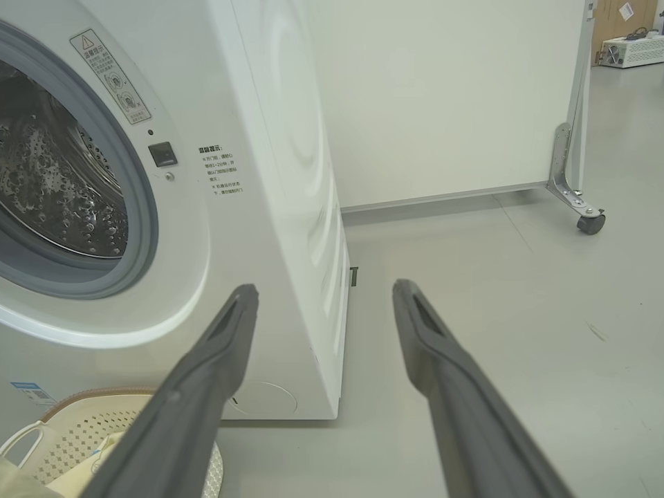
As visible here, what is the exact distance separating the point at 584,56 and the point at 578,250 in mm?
467

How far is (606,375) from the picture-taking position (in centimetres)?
55.6

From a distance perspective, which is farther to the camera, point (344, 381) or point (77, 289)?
point (344, 381)

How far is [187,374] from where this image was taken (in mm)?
75

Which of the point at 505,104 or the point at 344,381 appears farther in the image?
the point at 505,104

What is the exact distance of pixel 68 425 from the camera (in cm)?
52.9

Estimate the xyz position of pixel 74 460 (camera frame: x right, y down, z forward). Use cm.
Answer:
(-41.4, 34.2, 52.8)

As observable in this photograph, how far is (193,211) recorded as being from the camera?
0.363 meters

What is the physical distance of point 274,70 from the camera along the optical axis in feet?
1.245

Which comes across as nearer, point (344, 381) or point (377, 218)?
point (344, 381)

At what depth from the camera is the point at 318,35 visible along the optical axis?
79.1 centimetres

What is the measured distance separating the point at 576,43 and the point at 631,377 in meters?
0.738

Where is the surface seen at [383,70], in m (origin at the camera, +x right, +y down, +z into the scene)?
(0.125, -0.435, 0.829)

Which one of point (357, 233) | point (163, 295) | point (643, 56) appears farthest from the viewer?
point (643, 56)

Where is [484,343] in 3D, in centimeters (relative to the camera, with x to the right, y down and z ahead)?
(28.9, 17.9, 65.3)

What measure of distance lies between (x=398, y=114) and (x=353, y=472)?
0.792 metres

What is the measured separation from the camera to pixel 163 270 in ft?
1.381

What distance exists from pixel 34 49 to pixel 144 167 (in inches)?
5.13

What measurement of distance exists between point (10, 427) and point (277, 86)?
88.2cm

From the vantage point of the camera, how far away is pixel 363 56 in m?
0.815

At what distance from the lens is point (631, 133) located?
4.279 feet

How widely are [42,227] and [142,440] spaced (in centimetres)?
60.2

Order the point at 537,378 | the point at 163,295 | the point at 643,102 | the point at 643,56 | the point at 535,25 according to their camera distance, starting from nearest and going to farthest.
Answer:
the point at 163,295 → the point at 537,378 → the point at 535,25 → the point at 643,102 → the point at 643,56
